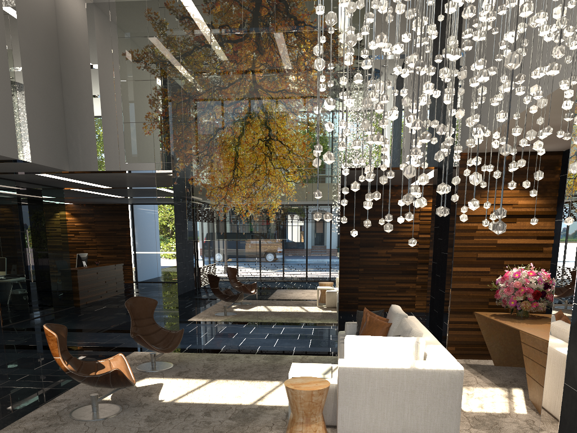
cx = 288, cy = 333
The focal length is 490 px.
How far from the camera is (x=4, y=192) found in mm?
9313

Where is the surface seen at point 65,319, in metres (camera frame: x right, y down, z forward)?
(-4.68, -0.29, 10.19)

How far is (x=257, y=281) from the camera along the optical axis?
836 centimetres

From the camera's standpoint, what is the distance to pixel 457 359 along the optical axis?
691 cm

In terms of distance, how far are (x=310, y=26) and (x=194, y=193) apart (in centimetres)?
278

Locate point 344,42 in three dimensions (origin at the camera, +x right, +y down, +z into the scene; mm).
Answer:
(225, -1183, 1974)

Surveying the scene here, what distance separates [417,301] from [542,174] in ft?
29.0

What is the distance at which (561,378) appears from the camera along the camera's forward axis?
3419 mm

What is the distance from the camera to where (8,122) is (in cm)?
672

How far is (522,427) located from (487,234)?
3.05m

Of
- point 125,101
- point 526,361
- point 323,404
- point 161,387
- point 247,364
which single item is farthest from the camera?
point 125,101

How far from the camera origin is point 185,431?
4.41 m

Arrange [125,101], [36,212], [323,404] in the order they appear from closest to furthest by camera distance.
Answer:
1. [323,404]
2. [125,101]
3. [36,212]

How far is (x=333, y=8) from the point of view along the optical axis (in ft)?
21.6

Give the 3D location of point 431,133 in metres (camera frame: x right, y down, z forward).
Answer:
(2.25, -3.14, 7.63)

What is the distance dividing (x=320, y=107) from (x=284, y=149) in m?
5.21

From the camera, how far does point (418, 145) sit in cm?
210

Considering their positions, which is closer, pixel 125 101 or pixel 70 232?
pixel 125 101

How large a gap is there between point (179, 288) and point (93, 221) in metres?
10.6

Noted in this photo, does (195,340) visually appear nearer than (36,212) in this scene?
Yes

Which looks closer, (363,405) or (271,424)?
(363,405)

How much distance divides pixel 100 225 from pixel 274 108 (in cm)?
1233

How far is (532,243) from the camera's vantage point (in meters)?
6.52
